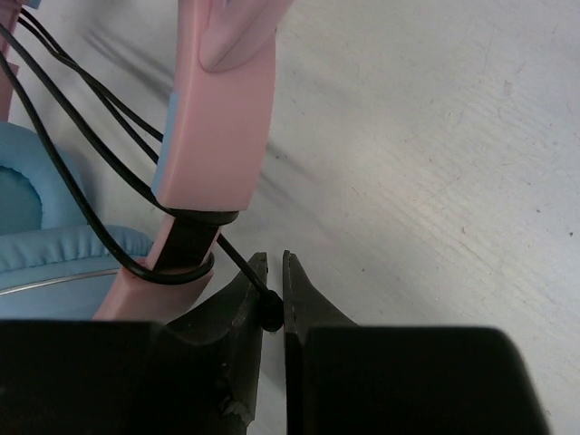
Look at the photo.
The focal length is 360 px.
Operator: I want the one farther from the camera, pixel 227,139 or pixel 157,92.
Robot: Pixel 157,92
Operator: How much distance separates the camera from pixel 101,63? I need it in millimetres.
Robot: Roughly 197 mm
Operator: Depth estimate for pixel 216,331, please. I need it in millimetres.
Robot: Roughly 72 mm
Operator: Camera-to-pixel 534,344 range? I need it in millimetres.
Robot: Roughly 135 mm
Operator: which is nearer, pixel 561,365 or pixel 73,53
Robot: Pixel 561,365
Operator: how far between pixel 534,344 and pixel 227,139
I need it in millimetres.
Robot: Roughly 138 mm
